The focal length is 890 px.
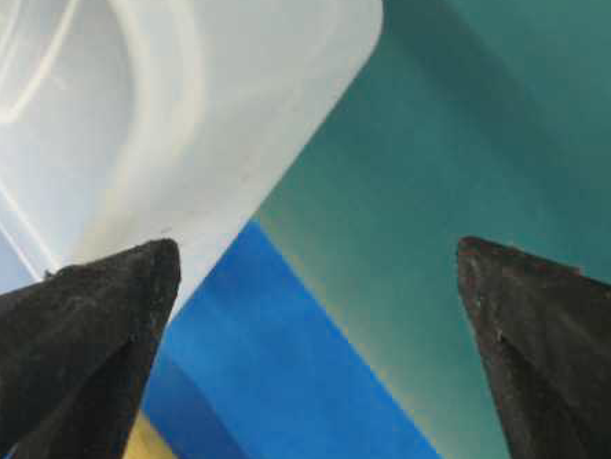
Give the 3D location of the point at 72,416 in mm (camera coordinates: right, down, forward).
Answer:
(-33, 26, 126)

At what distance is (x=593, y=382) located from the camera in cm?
9.6

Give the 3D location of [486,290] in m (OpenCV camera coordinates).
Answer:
(0.028, 0.009, 0.137)

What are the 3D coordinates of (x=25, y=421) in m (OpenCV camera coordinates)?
(-0.030, 0.021, 0.098)

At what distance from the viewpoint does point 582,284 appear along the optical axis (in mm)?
119

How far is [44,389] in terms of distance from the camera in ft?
0.34

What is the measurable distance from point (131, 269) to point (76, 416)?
0.02 m

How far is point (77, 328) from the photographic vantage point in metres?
0.11

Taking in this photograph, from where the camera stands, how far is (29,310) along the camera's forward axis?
11.1 cm

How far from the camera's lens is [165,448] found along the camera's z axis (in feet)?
1.00

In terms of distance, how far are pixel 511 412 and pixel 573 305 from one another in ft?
0.09

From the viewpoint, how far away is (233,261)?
0.36 meters

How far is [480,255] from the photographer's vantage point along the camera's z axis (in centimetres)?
14.0

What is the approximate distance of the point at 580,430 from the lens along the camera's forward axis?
12.1 cm
